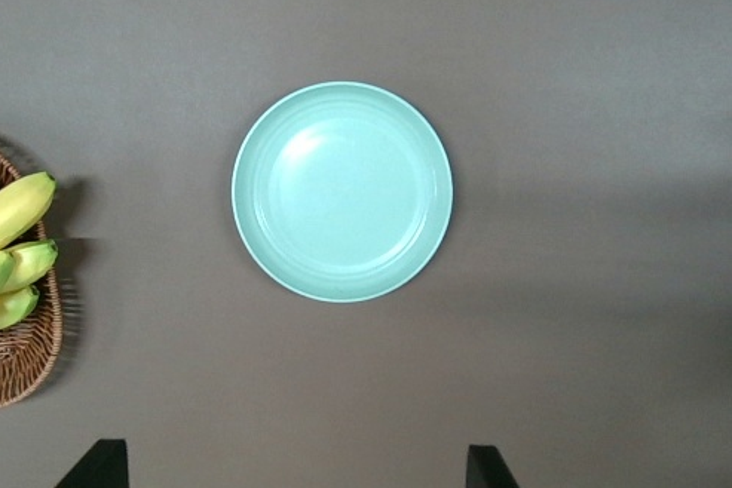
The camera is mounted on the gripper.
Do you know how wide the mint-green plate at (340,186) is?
I'd estimate 199 millimetres.

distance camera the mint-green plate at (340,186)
The camera is 538 millimetres from the mint-green plate at (340,186).

